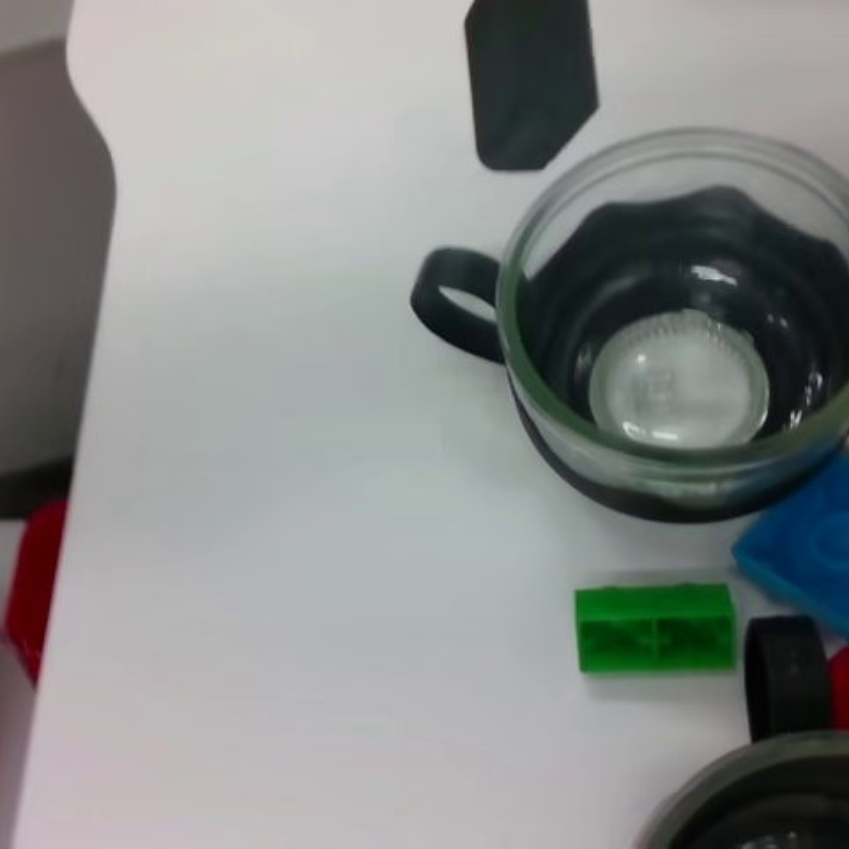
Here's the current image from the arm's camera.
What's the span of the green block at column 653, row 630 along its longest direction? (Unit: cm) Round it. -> ~3 cm
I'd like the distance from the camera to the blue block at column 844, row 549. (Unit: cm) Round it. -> ~22 cm
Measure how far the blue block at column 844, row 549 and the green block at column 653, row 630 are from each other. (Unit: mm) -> ~43 mm
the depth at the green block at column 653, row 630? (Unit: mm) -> ~223 mm
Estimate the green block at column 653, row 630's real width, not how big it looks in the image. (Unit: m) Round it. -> ~0.02 m
